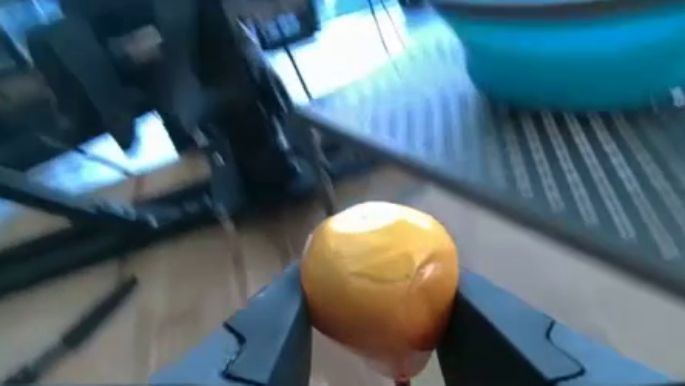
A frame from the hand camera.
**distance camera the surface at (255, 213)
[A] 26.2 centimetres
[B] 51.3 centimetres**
B

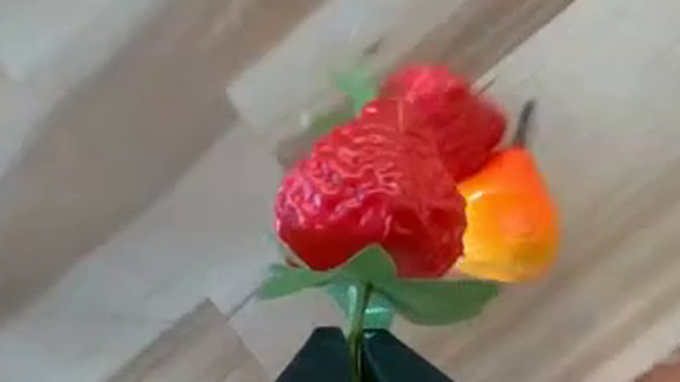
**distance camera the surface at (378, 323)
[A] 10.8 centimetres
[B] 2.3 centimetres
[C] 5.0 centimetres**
A

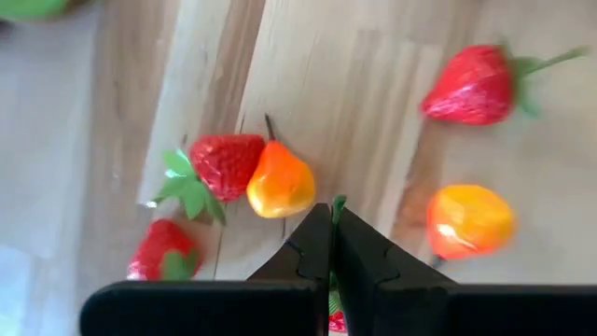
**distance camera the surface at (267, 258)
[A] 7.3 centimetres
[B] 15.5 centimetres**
B

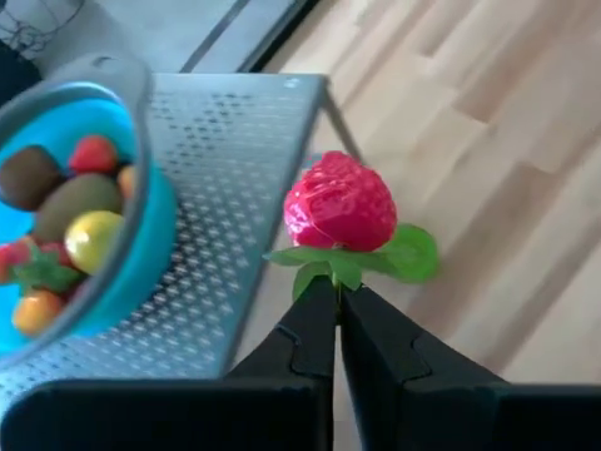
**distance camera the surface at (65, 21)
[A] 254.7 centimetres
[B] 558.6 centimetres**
A

